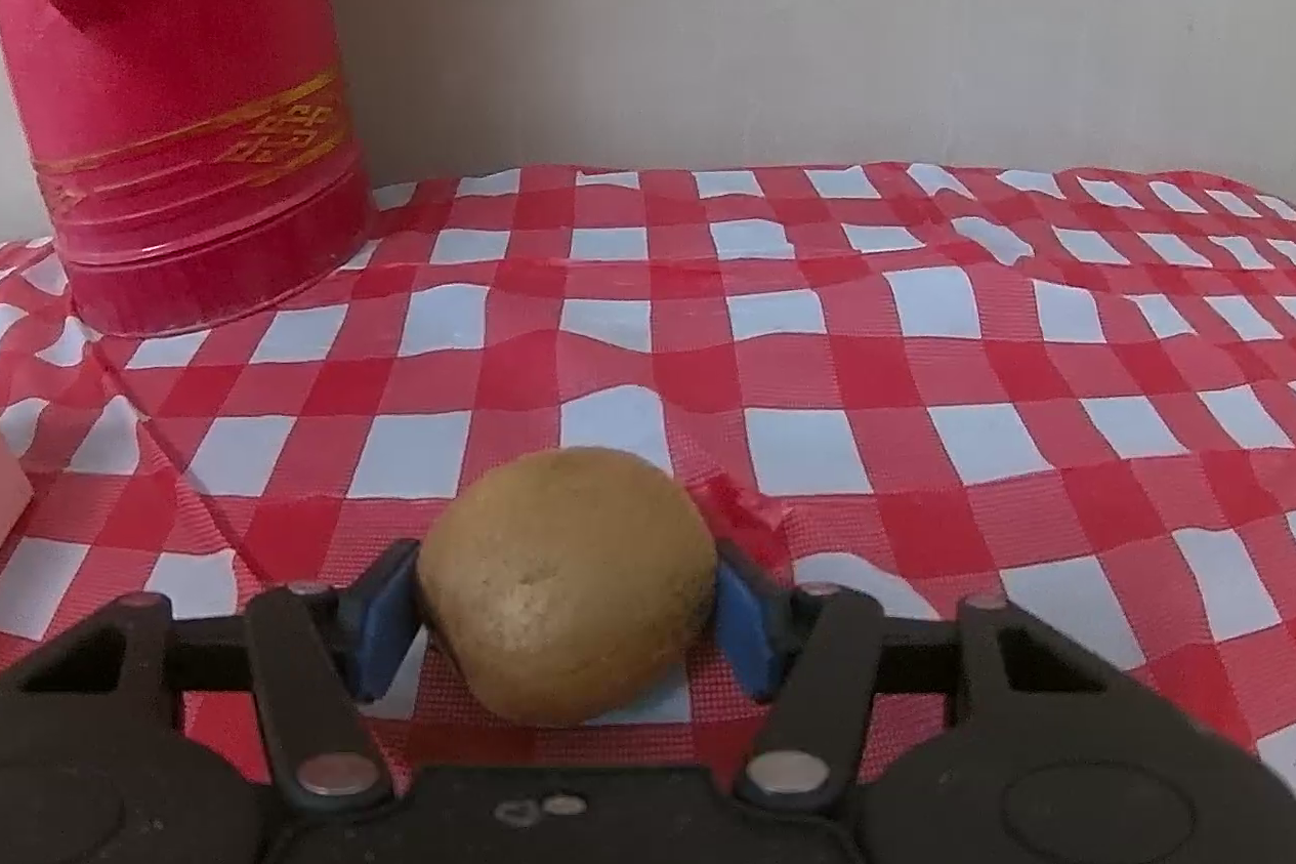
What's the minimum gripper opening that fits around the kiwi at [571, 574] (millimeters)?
51 mm, roughly.

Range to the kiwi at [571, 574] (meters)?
Depth: 0.123 m.

